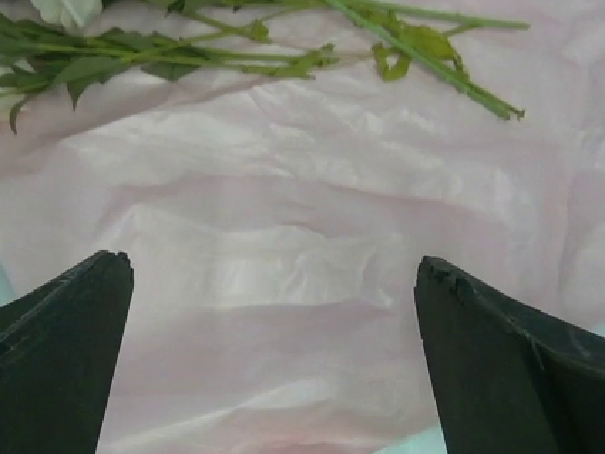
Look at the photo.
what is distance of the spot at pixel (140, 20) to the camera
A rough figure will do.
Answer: 0.34 m, roughly.
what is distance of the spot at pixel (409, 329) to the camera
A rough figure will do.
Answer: 0.37 m, roughly.
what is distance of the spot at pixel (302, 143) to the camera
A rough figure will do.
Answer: 0.37 m, roughly.
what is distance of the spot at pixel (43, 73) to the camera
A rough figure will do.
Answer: 0.29 m, roughly.
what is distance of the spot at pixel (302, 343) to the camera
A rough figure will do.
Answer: 0.34 m, roughly.
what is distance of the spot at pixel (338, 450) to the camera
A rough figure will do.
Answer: 0.35 m, roughly.
